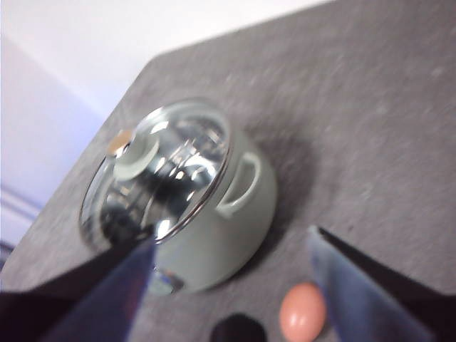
Prompt: up or down in the cam view to aim at the egg
Response: down

Prompt: Is the pot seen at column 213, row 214 positioned less than 30 centimeters from the arm's fingertips? Write 1 for yes and 0 for no.
Response: 1

Prompt: how much left or right till im lined up with the egg
Response: right by 6.9 centimeters

